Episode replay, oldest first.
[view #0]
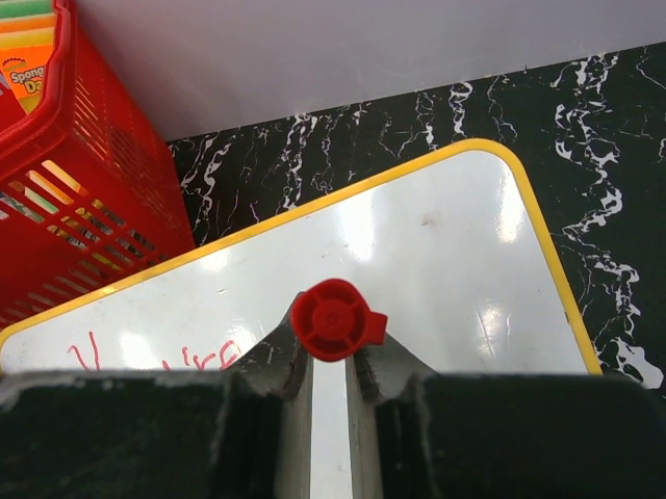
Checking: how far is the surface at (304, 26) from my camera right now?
approximately 47.5 cm
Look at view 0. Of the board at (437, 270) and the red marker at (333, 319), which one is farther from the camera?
the board
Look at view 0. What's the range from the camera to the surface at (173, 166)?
approximately 59.5 cm
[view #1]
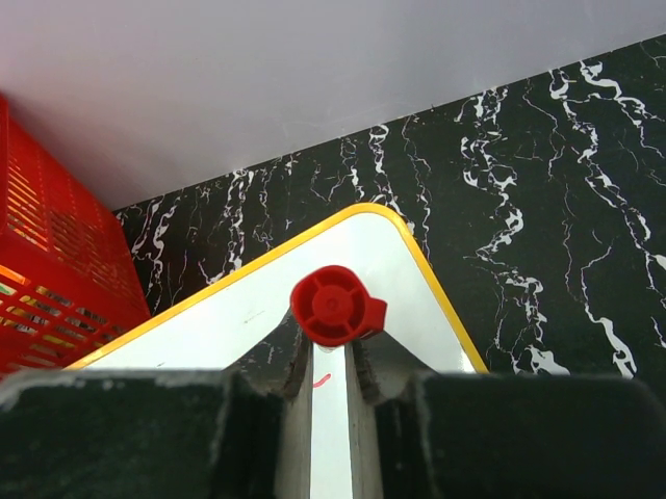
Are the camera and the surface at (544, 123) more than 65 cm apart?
nope
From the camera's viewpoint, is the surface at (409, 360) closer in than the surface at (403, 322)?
yep
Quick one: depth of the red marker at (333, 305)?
approximately 8.9 cm
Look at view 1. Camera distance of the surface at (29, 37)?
approximately 44.0 cm
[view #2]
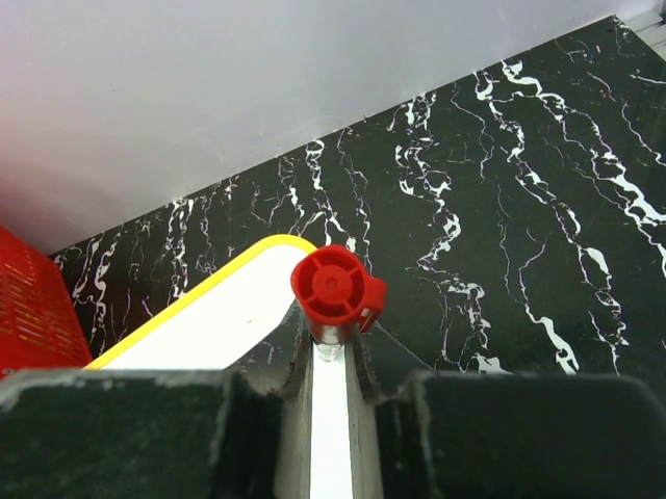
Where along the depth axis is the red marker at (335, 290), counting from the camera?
approximately 8.5 cm
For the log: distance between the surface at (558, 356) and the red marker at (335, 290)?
approximately 29.3 cm
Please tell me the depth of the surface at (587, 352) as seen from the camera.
approximately 30.5 cm
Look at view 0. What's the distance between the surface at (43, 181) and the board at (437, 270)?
approximately 32.3 cm
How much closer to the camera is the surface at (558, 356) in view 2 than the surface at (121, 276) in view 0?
12.7 cm
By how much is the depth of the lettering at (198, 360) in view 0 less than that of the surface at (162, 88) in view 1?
26.5 cm
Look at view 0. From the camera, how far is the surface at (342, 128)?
approximately 53.8 cm
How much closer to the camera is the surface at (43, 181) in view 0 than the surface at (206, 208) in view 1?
27.2 cm
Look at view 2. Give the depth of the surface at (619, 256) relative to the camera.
approximately 33.0 cm
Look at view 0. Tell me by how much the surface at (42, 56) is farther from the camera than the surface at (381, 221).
approximately 22.0 cm
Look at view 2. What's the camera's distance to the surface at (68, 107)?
approximately 45.8 cm
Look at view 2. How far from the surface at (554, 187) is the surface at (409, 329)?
approximately 19.1 cm
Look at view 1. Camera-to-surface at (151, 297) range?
approximately 54.6 cm
